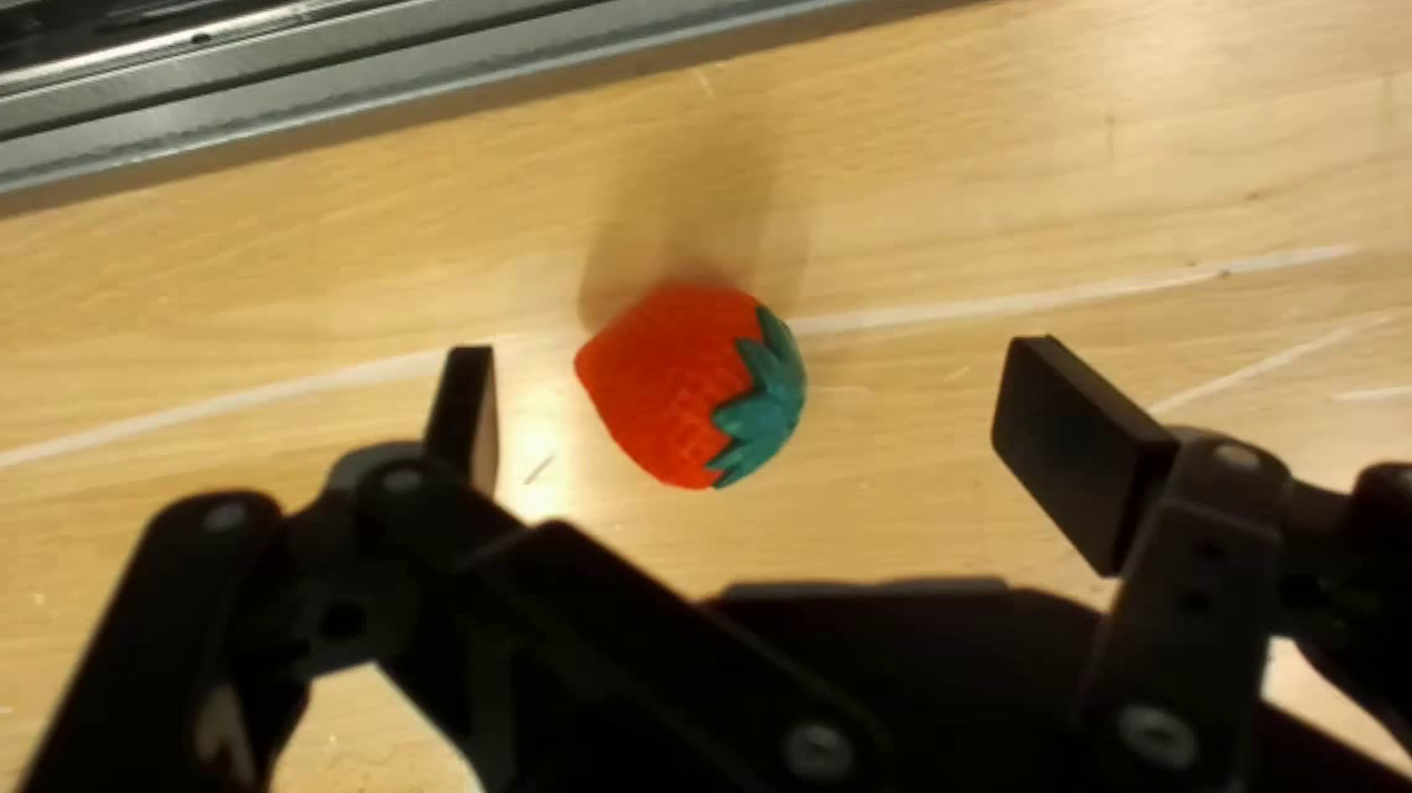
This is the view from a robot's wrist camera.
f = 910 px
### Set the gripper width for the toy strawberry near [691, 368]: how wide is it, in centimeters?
about 4 centimeters

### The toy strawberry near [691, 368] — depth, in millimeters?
about 168 millimeters

